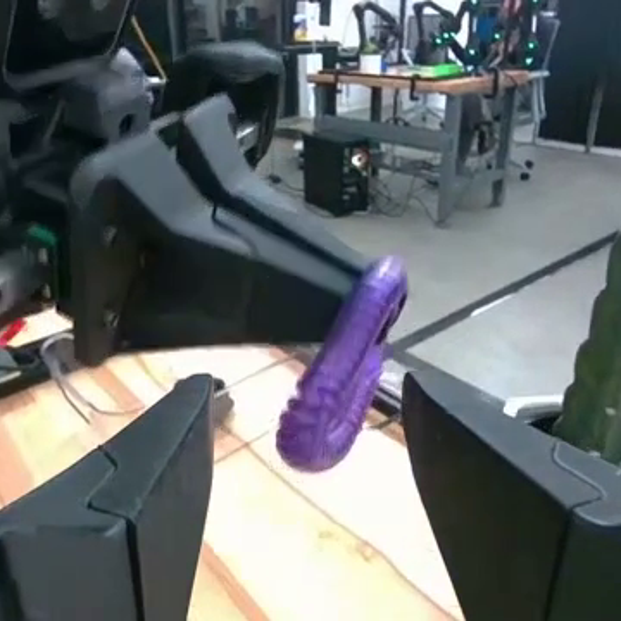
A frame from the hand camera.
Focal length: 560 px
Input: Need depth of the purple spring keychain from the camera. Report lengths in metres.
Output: 0.121 meters
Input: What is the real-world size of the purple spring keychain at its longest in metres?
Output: 0.052 meters
